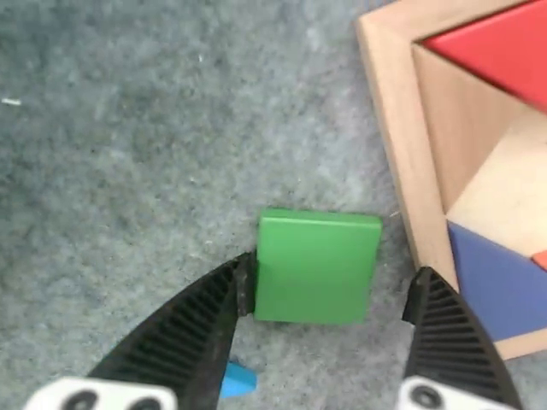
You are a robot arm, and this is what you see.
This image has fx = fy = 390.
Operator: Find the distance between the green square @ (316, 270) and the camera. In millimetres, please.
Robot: 124 millimetres
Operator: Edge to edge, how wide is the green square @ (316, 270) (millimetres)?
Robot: 37 millimetres
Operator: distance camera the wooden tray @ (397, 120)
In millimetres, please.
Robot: 107 millimetres
